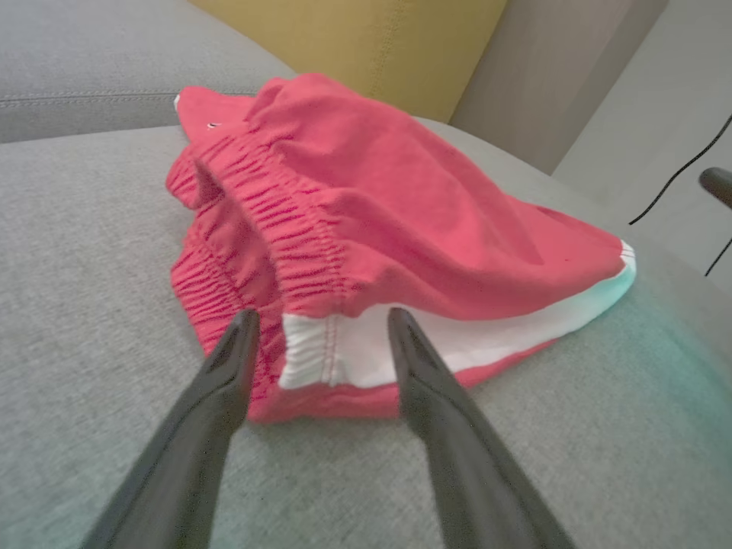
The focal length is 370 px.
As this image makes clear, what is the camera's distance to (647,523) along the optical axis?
15.6 centimetres

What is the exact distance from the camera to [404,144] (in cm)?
14.5

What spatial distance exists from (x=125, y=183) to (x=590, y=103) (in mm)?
919

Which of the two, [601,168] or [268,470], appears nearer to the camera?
[268,470]

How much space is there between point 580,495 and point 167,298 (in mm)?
184

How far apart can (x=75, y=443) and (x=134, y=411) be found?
1.7cm

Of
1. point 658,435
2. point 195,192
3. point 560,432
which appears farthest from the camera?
point 658,435

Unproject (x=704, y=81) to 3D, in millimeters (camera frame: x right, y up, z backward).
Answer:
(676, 387, -803)

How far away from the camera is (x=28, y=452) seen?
85 mm

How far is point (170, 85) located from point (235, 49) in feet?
0.592

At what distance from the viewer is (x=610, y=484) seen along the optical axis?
0.165 metres

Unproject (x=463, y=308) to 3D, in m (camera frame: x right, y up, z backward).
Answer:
(0.039, -0.014, -0.155)

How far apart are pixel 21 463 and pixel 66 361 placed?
0.032 meters

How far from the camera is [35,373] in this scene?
100 mm

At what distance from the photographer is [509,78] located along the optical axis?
29.43 inches

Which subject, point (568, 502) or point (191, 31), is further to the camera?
point (191, 31)

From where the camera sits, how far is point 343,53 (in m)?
0.593

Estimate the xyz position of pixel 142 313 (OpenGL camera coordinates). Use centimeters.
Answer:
(-8.3, -1.5, -12.9)

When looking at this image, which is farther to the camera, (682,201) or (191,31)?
(682,201)

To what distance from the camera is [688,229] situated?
2.892 feet

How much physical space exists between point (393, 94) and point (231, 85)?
27.4 centimetres

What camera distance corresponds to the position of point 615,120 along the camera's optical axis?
0.910 metres

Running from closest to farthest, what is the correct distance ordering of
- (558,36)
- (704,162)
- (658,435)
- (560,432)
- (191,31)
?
(560,432) → (658,435) → (191,31) → (558,36) → (704,162)
